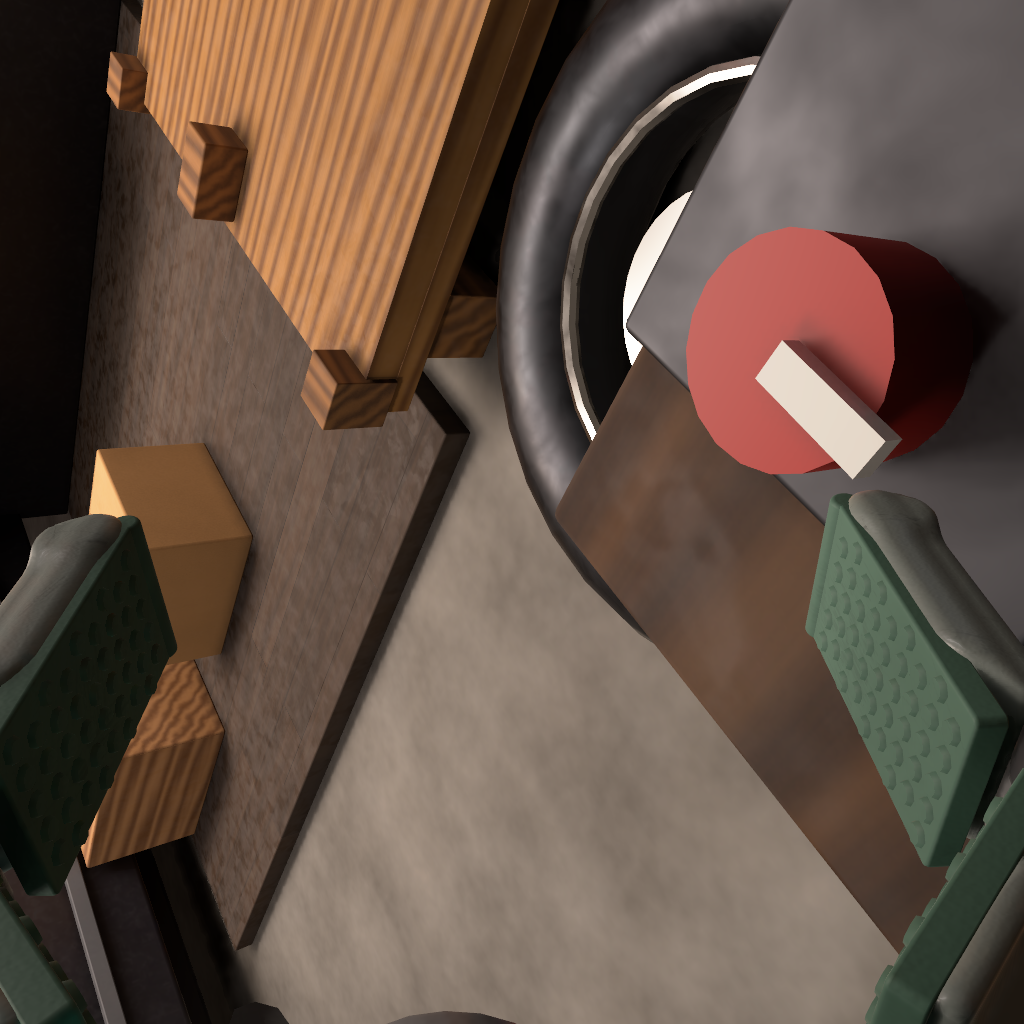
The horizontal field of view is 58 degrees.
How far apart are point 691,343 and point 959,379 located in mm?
58

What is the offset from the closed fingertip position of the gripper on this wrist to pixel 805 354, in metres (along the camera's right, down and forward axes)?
(0.063, -0.041, 0.052)

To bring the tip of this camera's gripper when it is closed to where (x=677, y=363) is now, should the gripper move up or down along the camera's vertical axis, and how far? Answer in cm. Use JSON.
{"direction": "up", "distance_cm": 5.0}

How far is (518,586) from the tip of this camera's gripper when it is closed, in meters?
1.558

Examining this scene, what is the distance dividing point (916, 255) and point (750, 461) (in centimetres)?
5.5

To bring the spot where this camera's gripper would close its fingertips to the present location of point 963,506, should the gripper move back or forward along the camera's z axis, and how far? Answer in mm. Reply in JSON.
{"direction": "forward", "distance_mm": 65}

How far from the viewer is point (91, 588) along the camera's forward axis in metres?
0.115

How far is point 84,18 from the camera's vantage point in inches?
110.33

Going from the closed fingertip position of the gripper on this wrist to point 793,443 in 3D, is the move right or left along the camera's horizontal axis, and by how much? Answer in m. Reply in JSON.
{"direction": "right", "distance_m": 0.063}

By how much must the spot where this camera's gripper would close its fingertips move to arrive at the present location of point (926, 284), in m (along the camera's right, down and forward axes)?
(0.088, -0.055, 0.052)

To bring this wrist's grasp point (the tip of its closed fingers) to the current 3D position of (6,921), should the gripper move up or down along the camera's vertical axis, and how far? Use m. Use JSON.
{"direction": "down", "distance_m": 0.026}

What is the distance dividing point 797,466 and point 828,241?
4.6cm

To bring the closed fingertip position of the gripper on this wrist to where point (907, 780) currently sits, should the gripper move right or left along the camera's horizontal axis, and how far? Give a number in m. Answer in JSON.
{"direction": "right", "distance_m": 0.050}

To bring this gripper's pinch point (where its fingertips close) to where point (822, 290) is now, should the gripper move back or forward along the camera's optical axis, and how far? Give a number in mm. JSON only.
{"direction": "forward", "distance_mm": 51}

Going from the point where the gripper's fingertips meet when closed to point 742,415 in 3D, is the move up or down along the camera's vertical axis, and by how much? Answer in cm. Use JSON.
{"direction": "up", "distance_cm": 3.0}

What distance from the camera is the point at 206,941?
133.46 inches

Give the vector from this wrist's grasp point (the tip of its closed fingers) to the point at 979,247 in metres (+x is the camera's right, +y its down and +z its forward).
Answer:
(0.101, -0.064, 0.057)

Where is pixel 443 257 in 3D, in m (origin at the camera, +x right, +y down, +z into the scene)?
(-0.109, -0.406, 1.467)

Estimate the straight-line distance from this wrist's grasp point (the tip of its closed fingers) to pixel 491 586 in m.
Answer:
1.624

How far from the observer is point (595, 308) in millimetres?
1263
